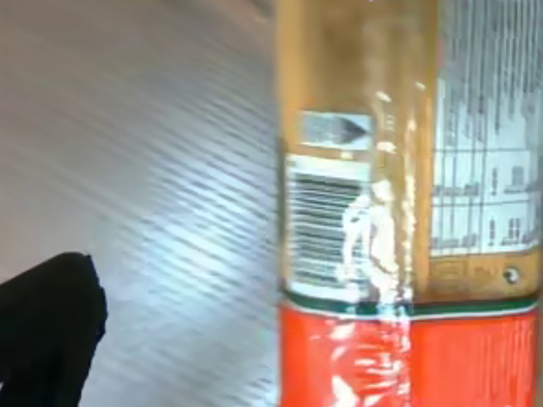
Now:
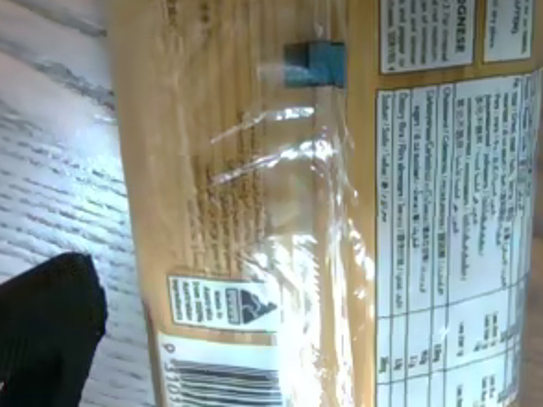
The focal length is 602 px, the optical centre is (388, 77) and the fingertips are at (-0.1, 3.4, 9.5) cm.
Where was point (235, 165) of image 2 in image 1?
[347, 31]
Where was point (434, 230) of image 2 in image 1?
[476, 91]
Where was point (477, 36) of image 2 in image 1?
out of view
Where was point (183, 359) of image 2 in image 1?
[302, 172]
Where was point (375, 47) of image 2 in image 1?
out of view
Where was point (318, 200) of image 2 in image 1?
[398, 59]
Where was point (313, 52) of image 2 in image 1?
out of view
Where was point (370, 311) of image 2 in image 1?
[429, 144]
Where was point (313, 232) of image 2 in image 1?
[393, 81]
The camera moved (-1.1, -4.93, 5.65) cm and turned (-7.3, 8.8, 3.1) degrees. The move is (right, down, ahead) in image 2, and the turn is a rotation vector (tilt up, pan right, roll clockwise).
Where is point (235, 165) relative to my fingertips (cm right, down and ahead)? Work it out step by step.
In image 1: (347, 31)
Lens distortion: small
Corrected for the turn = (347, 31) rotated by (7.3, -8.8, -3.1) degrees = (246, -44)
Parallax in y = -44 − 165 = -209 px
Pixels from centre = -44 − 77 = -121 px
Depth = (focal length × move down − pixels from centre × move ahead) / parallax = (602 × (-4.93) − (-121) × 5.65) / (-209) = (-2967.86 − (-683.65)) / (-209) = -2284.21 / (-209) = 10.9 cm
Right of the camera = (x − centre x) × depth / focal length = (235 − 388) × 10.9 / 602 = -2.8 cm
Down from the camera = (y − centre y) × depth / focal length = (165 − 77) × 10.9 / 602 = 1.6 cm
Offset = (right, down, depth) − fingertips = (-2.8, 1.6, 10.9) − (-0.1, 3.4, 9.5) = (-2.7, -1.8, 1.4) cm
Between the fingers? no
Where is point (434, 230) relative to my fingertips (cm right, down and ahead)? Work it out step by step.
In image 1: (476, 91)
Lens distortion: small
Corrected for the turn = (476, 91) rotated by (7.3, -8.8, -3.1) degrees = (382, 12)
Parallax in y = 12 − 230 = -218 px
Pixels from centre = 12 − 77 = -65 px
Depth = (focal length × move down − pixels from centre × move ahead) / parallax = (602 × (-4.93) − (-65) × 5.65) / (-218) = (-2967.86 − (-367.25)) / (-218) = -2600.61 / (-218) = 11.9 cm
Right of the camera = (x − centre x) × depth / focal length = (434 − 388) × 11.9 / 602 = 0.9 cm
Down from the camera = (y − centre y) × depth / focal length = (230 − 77) × 11.9 / 602 = 3.0 cm
Offset = (right, down, depth) − fingertips = (0.9, 3.0, 11.9) − (-0.1, 3.4, 9.5) = (1.0, -0.4, 2.4) cm
Between the fingers? no
